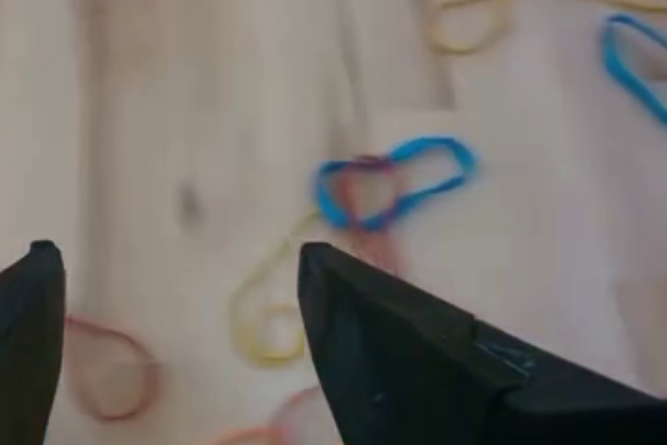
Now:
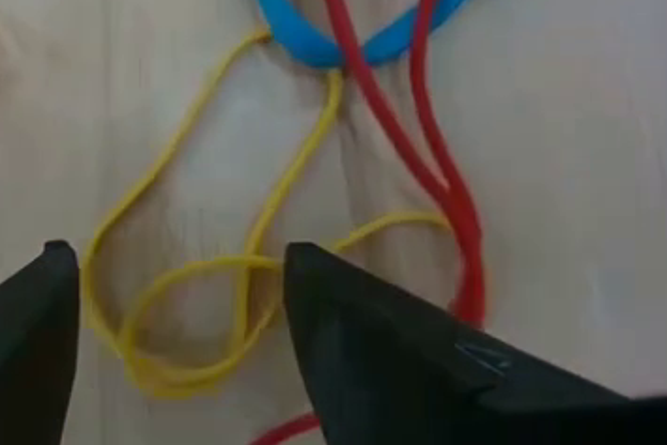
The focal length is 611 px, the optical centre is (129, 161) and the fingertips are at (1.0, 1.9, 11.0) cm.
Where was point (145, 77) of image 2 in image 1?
[263, 225]
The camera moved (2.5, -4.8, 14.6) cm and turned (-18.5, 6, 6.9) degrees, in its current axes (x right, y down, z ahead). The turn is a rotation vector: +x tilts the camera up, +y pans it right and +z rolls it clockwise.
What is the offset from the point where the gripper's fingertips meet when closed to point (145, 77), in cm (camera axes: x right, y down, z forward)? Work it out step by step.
In image 1: (263, 225)
Lens distortion: small
Corrected for the turn = (263, 225) rotated by (18.5, -6, -6.9) degrees = (194, 13)
Disparity in y = 13 - 77 = -64 px
Pixels from centre = 13 - 161 = -148 px
Depth = (focal length * move down - pixels from centre * move ahead) / disparity = (611 * (-4.8) - (-148) * 14.6) / (-64) = (-2932.8 - (-2160.8)) / (-64) = -772 / (-64) = 12.1 cm
Right of the camera = (x - centre x) * depth / focal length = (145 - 129) * 12.1 / 611 = 0.3 cm
Down from the camera = (y - centre y) * depth / focal length = (77 - 161) * 12.1 / 611 = -1.7 cm
From the fingertips = (right, down, depth) - fingertips = (0.3, -1.7, 12.1) - (1.0, 1.9, 11.0) = (-0.7, -3.6, 1.1) cm
If I closed now, would that point be between the fingertips? no
